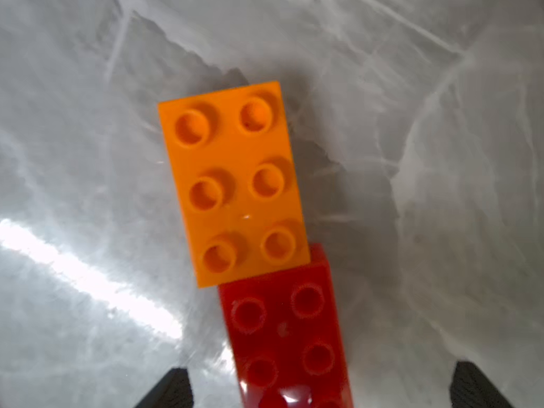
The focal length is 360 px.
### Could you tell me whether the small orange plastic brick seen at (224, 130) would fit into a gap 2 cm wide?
No

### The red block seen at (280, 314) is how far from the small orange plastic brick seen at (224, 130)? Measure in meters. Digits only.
0.050

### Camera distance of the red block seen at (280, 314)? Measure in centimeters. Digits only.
10.1

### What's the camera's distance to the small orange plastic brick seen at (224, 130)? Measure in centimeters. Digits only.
9.3

